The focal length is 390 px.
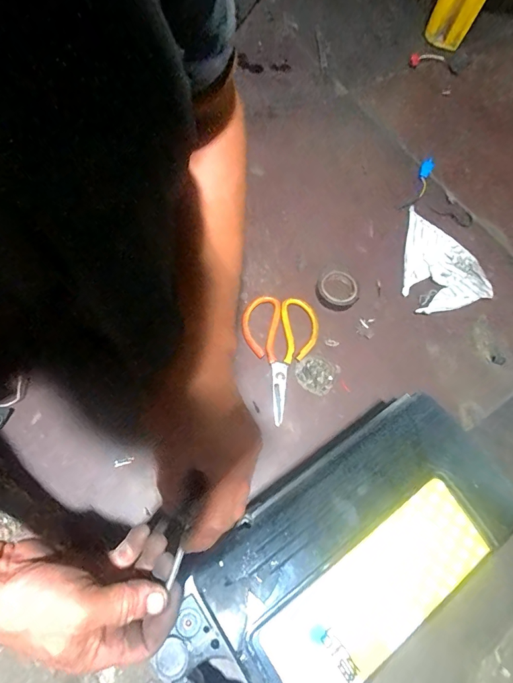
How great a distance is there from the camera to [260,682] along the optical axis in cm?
30.9

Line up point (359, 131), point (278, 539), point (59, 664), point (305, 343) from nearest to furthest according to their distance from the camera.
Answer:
point (59, 664) → point (278, 539) → point (305, 343) → point (359, 131)

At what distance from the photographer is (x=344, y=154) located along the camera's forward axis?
2.451 feet

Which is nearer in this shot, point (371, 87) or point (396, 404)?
point (396, 404)

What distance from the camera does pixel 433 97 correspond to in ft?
2.886

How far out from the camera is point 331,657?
322 mm

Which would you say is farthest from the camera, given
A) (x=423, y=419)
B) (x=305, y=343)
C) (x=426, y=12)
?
(x=426, y=12)

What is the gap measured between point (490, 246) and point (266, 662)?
0.655 metres

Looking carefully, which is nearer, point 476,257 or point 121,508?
point 121,508

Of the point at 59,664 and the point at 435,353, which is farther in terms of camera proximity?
the point at 435,353

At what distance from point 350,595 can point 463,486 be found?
149mm

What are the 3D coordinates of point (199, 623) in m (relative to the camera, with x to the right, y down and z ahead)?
(-0.047, 0.234, 0.325)

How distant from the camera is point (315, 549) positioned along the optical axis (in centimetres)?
34.7

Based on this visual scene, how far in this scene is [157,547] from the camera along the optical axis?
12.30 inches

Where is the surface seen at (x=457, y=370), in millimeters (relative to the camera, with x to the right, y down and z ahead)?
(280, 41, 548)

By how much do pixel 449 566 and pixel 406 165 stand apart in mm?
663

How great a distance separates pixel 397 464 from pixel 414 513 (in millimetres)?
46

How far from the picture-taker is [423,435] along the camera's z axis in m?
0.399

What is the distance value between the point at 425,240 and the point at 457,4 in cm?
67.1

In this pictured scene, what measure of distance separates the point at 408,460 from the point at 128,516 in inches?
12.05

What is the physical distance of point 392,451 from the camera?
394mm

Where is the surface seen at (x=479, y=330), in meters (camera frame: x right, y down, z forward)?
(0.327, -0.016, 0.576)

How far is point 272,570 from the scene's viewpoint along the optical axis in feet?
1.109
